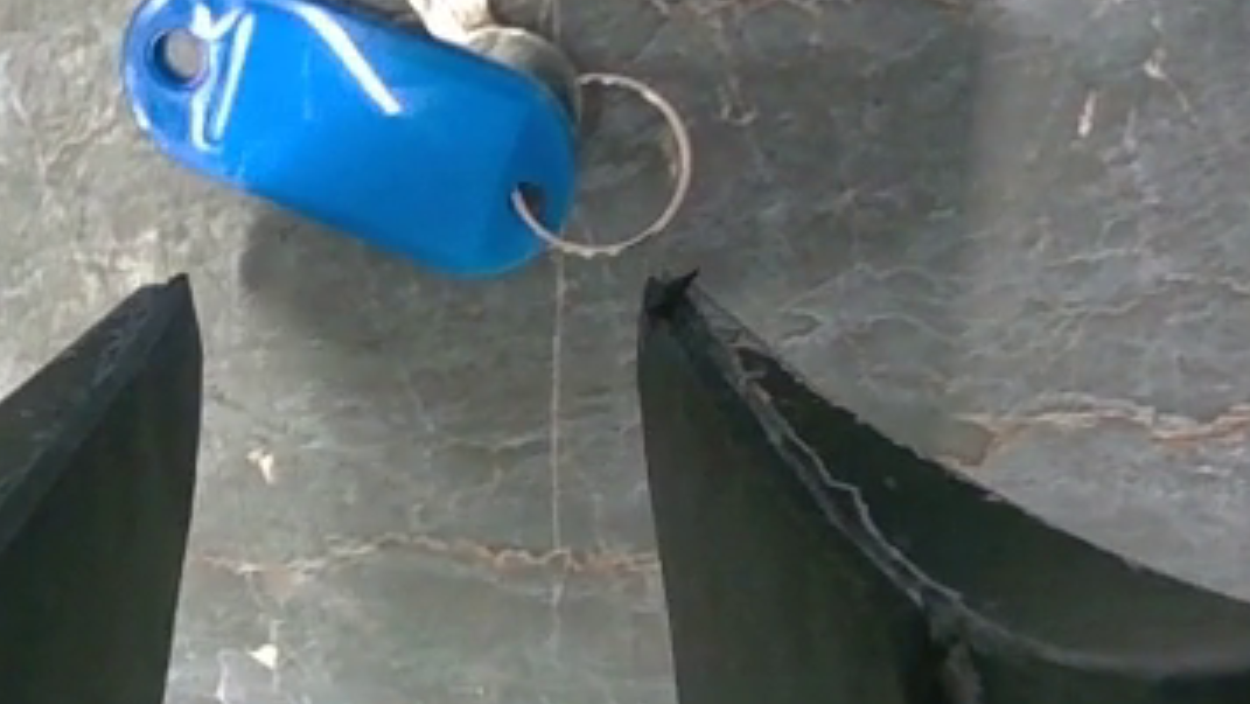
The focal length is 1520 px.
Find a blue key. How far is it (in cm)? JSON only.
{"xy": [351, 120], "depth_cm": 15.3}
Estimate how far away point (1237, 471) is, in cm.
15.1
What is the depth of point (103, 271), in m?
0.166
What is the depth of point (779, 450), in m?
0.099
